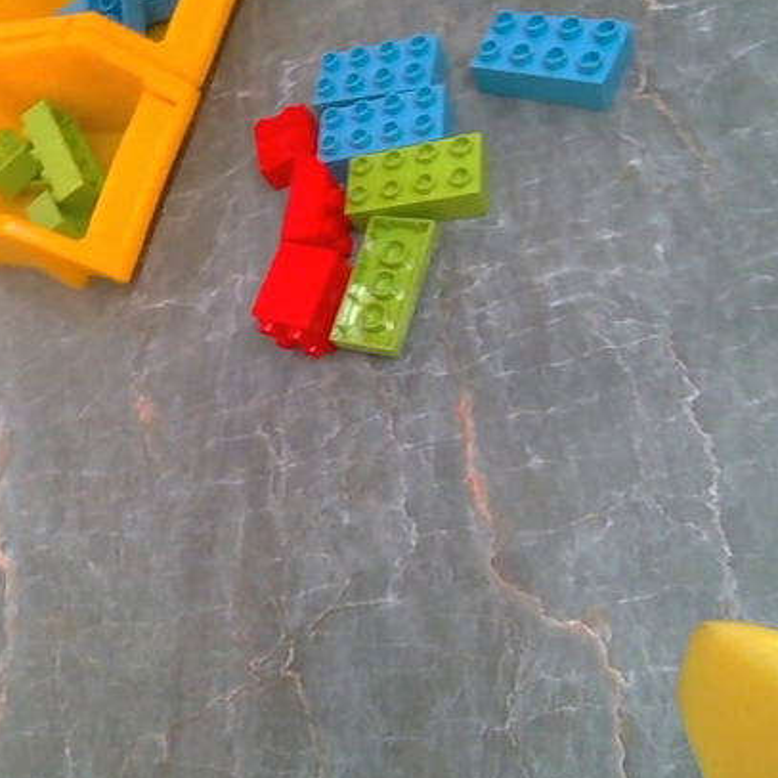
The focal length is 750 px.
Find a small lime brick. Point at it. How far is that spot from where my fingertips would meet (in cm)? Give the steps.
Where the fingertips would meet: at (305, 654), depth ≈ 9.4 cm
Small lime brick: at (396, 249), depth ≈ 34.4 cm
Forward = object depth − fingertip depth = 34.4 − 9.4 = 25.0 cm
Right of the fingertips ≈ 4.5 cm
Down from the fingertips ≈ -9.3 cm
Total distance = √(forward² + right² + down²) = √(25.0² + 4.5² + (-9.3)²) = 27.1 cm
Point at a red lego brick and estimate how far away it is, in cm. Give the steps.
Location: (287, 136)
Opposite edges: (258, 160), (318, 132)
Size in the image = √((318 − 258)² + (160 − 132)²) = 66 px
Physical size ≈ 3.4 cm
Depth = focal length × physical size / size in the image = 750 × 3.4 / 66 = 38.6 cm
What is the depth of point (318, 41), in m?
0.430
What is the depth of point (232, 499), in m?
0.350
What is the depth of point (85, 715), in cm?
34.6
